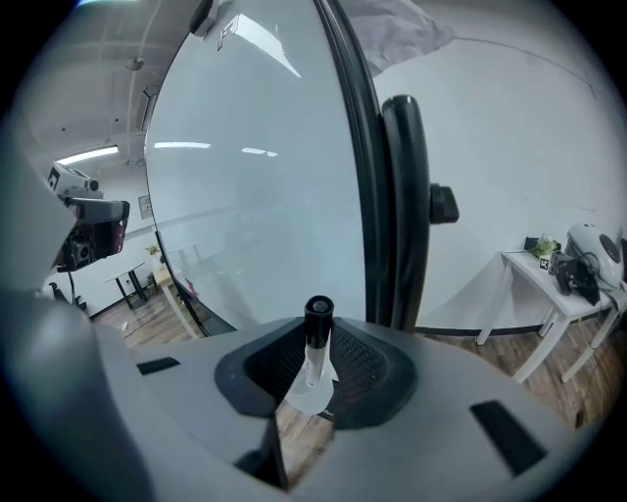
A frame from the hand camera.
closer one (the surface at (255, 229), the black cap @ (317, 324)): the black cap @ (317, 324)
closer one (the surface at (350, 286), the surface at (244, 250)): the surface at (350, 286)
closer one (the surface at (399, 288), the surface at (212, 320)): the surface at (399, 288)
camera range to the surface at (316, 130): 9 cm
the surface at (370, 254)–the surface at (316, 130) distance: 10 cm
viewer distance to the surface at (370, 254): 10 cm
